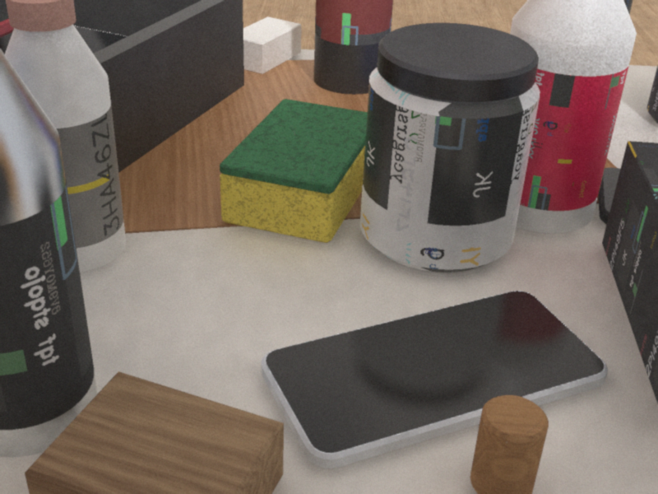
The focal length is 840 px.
- Could you work out the distance between the jar @ (447, 144) and the cylinder @ (508, 446)?
- 6.3 inches
- How far away from the viewer does the jar @ (447, 144) sit?
- 16.1 inches
- between the box @ (270, 44) and the cylinder @ (508, 446) which is further from camera
- The box
- I need the actual distance from the box @ (270, 44) to the sponge @ (296, 171), not the on-screen one.
- 10.0 inches
- Taking depth into account, what's the distance between pixel (567, 196) and pixel (133, 138)?
- 10.8 inches
- Along the viewing direction, how far away is the sponge @ (296, 171)?
- 18.4 inches
- How far off is pixel (614, 165) from whoever took this picture?
- 22.6 inches
- At what distance from the camera does pixel (567, 196) appear?
- 19.0 inches
